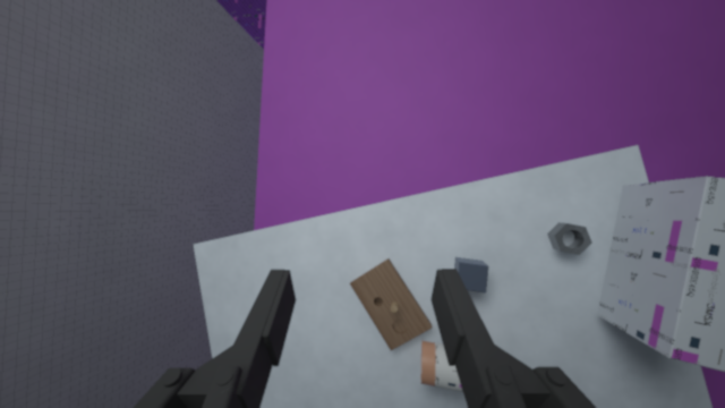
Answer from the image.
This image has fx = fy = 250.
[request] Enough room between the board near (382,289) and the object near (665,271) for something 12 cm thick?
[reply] Yep.
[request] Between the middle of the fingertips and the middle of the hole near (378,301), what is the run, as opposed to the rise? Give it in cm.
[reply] ~9 cm.
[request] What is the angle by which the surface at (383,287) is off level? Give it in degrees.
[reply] ~0 deg.
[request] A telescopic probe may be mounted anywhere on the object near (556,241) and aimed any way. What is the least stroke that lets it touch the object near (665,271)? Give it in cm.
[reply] ~3 cm.
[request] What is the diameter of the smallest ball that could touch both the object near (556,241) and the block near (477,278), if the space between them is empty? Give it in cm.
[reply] ~8 cm.
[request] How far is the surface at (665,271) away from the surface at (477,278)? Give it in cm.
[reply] ~15 cm.
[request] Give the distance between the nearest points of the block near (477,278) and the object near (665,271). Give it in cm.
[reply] ~13 cm.
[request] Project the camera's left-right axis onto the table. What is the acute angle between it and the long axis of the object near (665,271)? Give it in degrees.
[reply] ~80 deg.
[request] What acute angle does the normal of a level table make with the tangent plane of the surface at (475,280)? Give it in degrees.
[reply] ~90 deg.
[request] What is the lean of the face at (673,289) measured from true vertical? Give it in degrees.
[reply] ~0 deg.
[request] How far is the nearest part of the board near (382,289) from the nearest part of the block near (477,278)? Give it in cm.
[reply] ~5 cm.
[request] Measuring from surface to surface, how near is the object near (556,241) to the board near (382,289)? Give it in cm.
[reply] ~17 cm.
